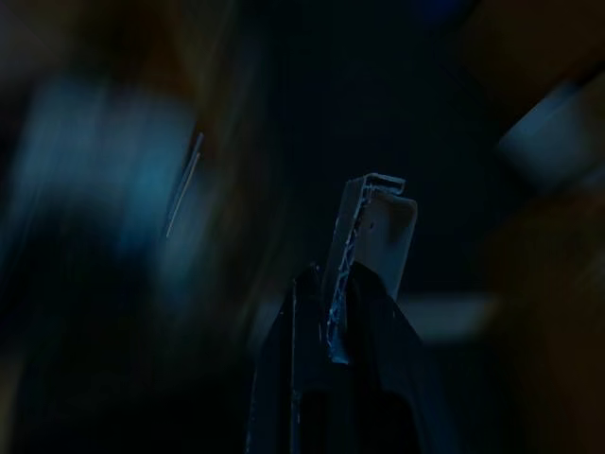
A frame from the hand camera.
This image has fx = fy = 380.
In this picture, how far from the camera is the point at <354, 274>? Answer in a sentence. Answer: The point at <354, 274> lies at roughly 9.2 centimetres from the camera.
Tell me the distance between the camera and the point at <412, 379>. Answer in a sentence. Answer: In this image, the depth of the point at <412, 379> is roughly 6.9 centimetres.
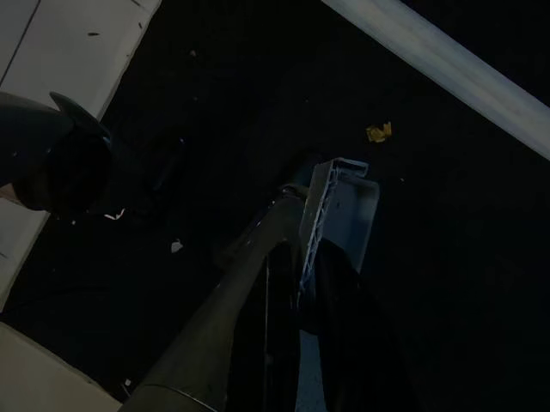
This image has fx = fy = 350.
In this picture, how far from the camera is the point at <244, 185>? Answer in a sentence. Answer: The point at <244, 185> lies at roughly 63.1 centimetres from the camera.
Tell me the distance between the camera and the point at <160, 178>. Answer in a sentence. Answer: In this image, the depth of the point at <160, 178> is roughly 61.9 centimetres.
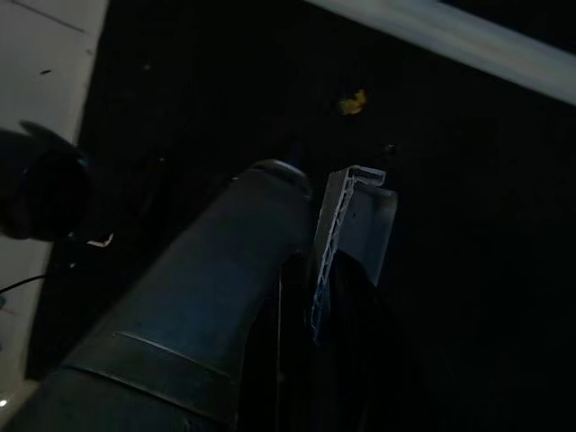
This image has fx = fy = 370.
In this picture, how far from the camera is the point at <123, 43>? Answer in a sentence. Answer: The point at <123, 43> lies at roughly 60.2 centimetres from the camera.
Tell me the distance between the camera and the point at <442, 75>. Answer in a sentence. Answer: In this image, the depth of the point at <442, 75> is roughly 58.8 centimetres.
